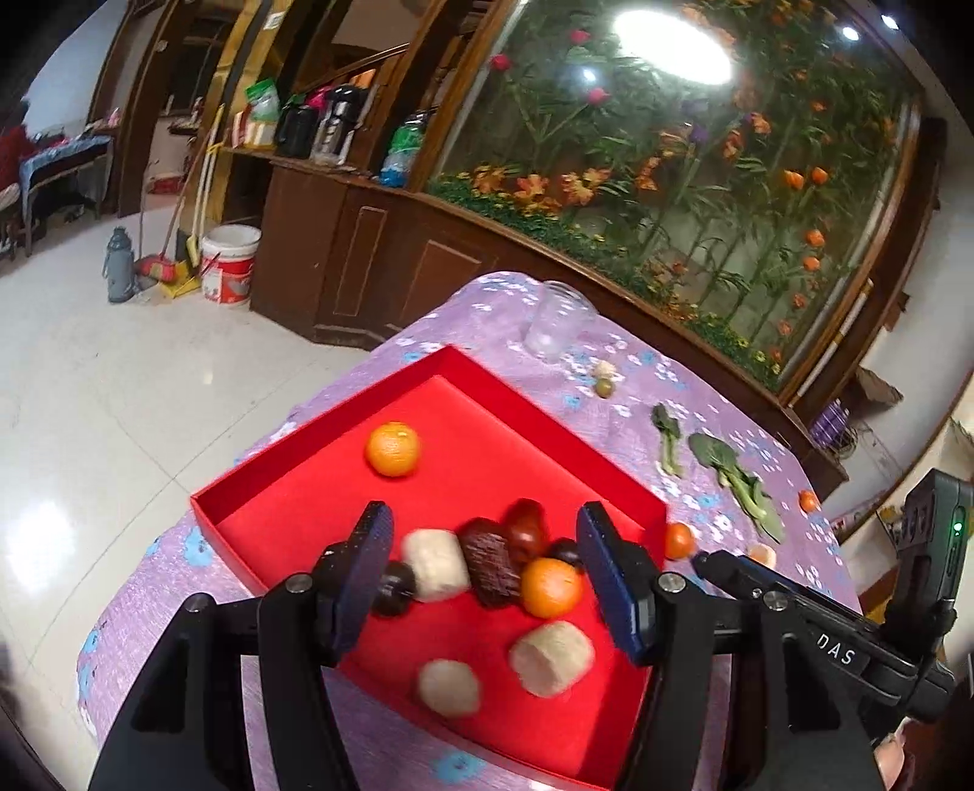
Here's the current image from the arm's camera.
1. If you reflected this image in a mirror held along its side edge, would the reflection show the small orange seen at (679, 540) to the left or right of the dark plum?
left
2. If we keep only the pixel columns to the right of the tangerine seen at (551, 588)'s center, is the dark plum's center kept?
no
3. If you numbered the small orange seen at (679, 540) and the pale chunk from left to right, which would get number 1: the small orange seen at (679, 540) or the pale chunk?
the pale chunk
4. When handing tools across in bottom-to-top image order, which of the lone orange seen at (393, 449) or the tangerine seen at (551, 588) passes over first?
the tangerine
